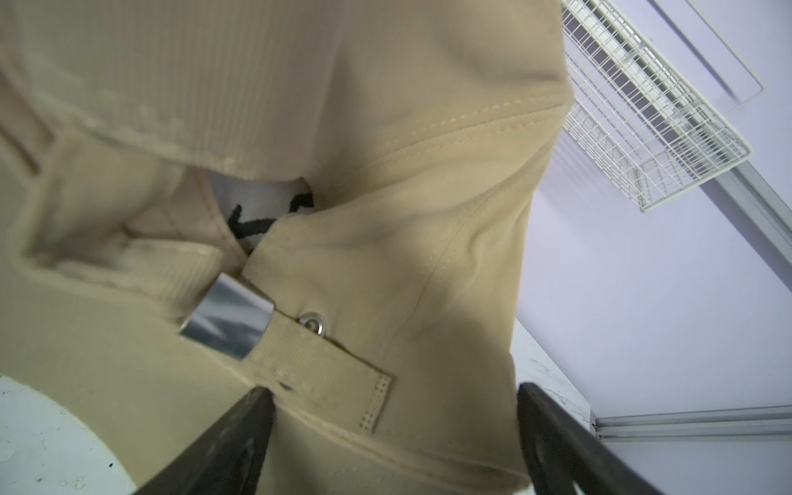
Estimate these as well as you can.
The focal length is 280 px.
For horizontal centring in the image, the shiny metal buckle has to move to the right.
The position of the shiny metal buckle located at (226,319), relative to the fabric strap located at (326,368) in the camera's left/right, up/down and forward/back directions, is 1.2 inches left, 0.7 inches up and 0.3 inches back.
